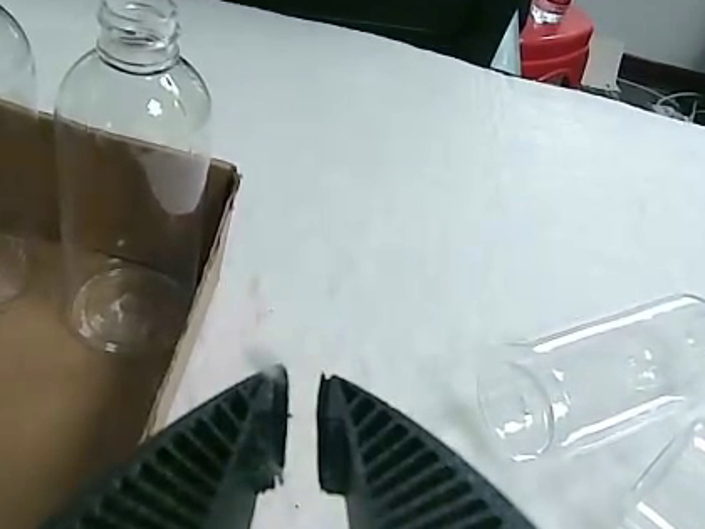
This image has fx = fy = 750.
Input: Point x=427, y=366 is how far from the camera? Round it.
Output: approx. 27 cm
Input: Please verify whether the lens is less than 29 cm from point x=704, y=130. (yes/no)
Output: no
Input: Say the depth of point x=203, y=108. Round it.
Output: approx. 21 cm
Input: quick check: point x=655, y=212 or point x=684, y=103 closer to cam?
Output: point x=655, y=212
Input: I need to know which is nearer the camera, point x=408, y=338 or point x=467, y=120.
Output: point x=408, y=338
